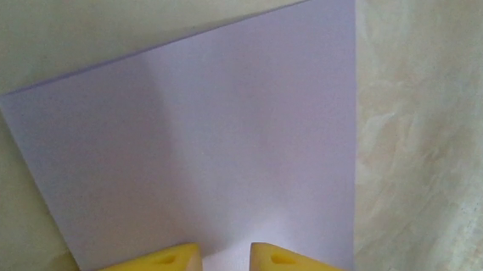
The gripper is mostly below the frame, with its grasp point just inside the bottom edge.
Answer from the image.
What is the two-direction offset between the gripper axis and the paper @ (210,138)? Left: 0.1in and up: 1.4in
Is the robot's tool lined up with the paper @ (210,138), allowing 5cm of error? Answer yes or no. Yes
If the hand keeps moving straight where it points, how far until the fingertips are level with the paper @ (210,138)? ~0.2in
